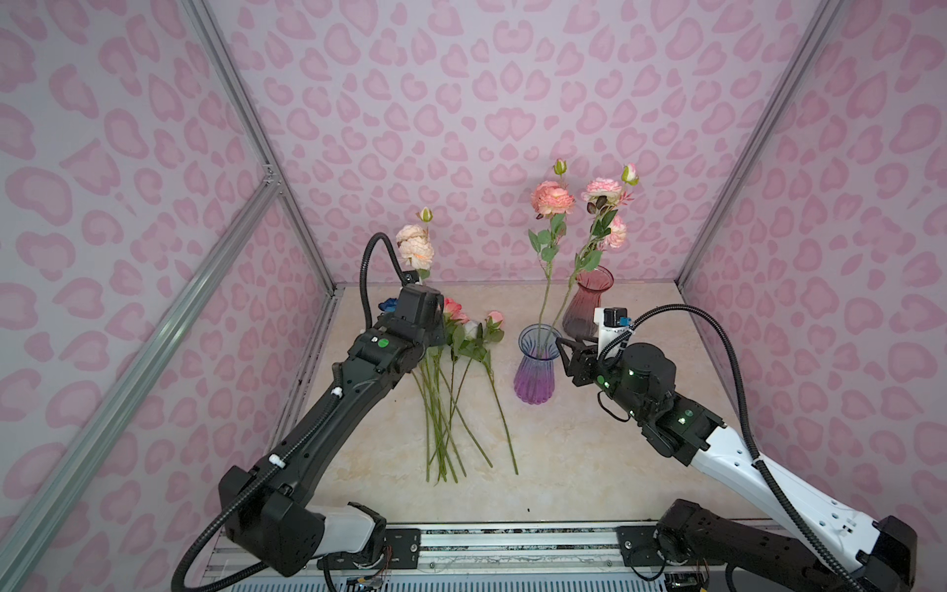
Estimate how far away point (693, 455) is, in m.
0.505
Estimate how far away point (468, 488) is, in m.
0.829
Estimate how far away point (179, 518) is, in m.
0.679
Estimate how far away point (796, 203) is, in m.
0.814
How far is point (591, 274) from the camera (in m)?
0.997
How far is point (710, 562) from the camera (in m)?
0.726
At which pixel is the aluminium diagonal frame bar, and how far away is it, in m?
(154, 354), 0.589 m
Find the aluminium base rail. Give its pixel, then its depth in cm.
(467, 551), 76.4 cm
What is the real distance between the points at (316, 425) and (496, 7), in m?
0.827
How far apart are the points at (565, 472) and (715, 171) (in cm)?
85.9
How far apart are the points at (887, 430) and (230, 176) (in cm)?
137.2
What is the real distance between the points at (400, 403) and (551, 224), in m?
0.584
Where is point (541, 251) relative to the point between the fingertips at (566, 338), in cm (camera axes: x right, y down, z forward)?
-4.3, -17.8, 4.1
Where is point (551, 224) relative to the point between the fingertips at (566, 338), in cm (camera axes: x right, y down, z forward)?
-2.4, -23.1, 3.1
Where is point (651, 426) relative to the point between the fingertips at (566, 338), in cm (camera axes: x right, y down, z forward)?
8.3, 11.7, -18.9
